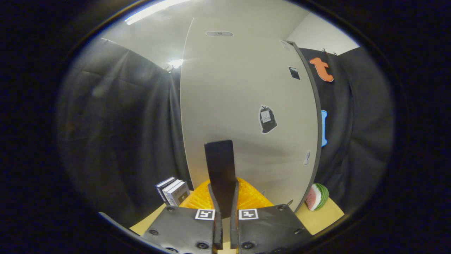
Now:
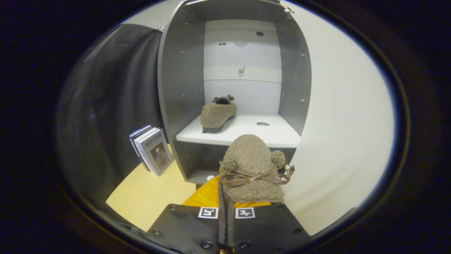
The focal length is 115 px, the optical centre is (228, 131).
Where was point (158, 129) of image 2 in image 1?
[182, 182]
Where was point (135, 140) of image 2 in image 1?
[163, 190]
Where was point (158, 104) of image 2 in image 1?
[174, 154]
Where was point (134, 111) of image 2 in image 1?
[152, 159]
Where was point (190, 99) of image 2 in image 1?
hidden
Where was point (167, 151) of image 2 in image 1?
hidden
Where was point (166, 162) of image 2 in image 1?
hidden
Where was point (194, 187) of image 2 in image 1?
hidden
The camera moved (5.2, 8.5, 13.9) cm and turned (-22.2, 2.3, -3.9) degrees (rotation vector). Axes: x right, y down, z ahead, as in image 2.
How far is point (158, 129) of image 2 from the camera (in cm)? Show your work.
In image 1: (182, 182)
Lens distortion: too large to triangulate
Depth ~ 51.4 cm
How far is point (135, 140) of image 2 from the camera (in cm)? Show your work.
In image 1: (163, 190)
Lens distortion: too large to triangulate
Depth ~ 40.4 cm
